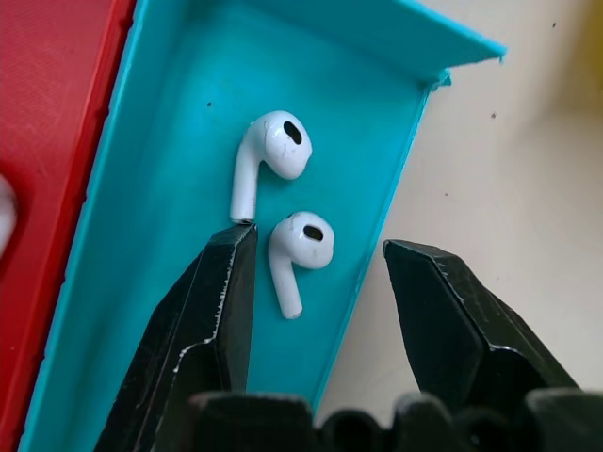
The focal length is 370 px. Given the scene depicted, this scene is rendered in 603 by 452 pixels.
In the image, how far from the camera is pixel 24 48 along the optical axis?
0.080 metres

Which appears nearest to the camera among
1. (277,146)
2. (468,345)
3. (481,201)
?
(468,345)

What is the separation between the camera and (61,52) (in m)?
0.081

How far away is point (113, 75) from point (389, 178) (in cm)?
7.7

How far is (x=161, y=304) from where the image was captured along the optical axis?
66 millimetres

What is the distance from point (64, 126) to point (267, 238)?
5.6cm

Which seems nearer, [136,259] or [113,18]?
[113,18]

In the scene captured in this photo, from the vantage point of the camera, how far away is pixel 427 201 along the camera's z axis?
112 mm

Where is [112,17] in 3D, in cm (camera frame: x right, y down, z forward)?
(-3.7, -4.2, 7.3)

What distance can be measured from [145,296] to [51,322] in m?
0.029

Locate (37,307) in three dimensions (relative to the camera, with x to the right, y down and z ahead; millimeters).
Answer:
(-55, 17, 78)

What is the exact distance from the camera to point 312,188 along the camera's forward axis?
10.8cm

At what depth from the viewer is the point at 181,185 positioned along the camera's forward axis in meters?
0.102

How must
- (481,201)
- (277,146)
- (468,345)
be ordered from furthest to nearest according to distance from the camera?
1. (481,201)
2. (277,146)
3. (468,345)

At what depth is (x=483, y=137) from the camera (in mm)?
111

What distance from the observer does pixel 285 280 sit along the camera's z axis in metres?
0.106

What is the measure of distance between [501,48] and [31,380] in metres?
0.128

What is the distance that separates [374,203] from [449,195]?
23 mm

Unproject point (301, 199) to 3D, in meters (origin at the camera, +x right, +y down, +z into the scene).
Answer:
(0.001, -0.008, 0.108)

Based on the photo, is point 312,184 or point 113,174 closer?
point 113,174

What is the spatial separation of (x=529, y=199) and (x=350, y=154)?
6.0 centimetres

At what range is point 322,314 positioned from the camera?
0.113 m
